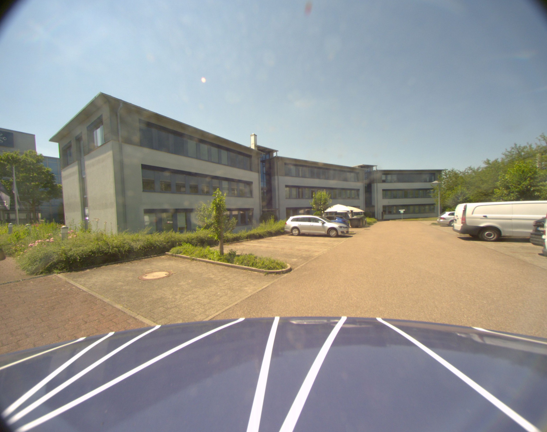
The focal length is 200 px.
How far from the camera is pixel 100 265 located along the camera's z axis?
624cm

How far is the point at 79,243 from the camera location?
6693mm

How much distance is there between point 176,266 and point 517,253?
12.3 meters

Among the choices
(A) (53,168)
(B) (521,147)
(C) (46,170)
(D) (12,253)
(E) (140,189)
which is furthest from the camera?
(A) (53,168)

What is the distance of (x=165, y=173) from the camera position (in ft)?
51.8

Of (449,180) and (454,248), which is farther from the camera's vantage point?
(449,180)

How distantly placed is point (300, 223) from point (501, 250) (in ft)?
31.6

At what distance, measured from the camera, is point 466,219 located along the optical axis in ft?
31.0

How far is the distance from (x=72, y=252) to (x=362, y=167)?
138ft

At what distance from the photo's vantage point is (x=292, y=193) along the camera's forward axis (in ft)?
95.4

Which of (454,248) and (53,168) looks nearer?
(454,248)

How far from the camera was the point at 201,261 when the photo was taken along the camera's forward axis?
22.0 feet

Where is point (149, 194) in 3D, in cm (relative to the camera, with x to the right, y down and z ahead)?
(-905, -159, 1468)

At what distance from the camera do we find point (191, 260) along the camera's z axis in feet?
22.2

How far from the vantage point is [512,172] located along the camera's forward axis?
34.1ft

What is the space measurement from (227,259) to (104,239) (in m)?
5.15

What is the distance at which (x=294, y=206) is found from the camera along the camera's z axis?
29033 mm

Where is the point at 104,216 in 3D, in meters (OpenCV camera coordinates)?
(-11.91, 0.04, 14.19)

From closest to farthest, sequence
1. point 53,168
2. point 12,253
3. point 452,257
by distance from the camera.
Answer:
point 452,257 → point 12,253 → point 53,168

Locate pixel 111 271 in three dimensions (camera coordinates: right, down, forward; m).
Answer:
(-4.81, 1.66, 5.95)

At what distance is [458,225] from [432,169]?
125 ft

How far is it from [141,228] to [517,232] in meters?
21.0

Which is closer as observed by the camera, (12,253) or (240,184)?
(12,253)
